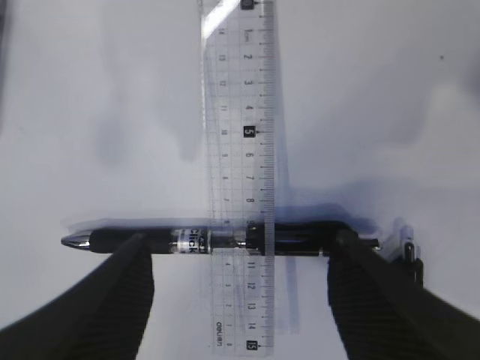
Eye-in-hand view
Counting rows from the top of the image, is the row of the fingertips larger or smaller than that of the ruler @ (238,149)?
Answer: The row number is larger for the fingertips.
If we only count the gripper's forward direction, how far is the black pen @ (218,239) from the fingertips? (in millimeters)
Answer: 42 mm in the pointing direction.
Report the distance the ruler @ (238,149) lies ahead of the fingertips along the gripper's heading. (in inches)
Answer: That'd be 1.9 in.
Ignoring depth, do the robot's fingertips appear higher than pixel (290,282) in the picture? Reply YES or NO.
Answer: YES.
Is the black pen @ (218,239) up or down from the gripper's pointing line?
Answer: The gripper should go down.
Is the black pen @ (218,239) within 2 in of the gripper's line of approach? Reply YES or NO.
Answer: YES
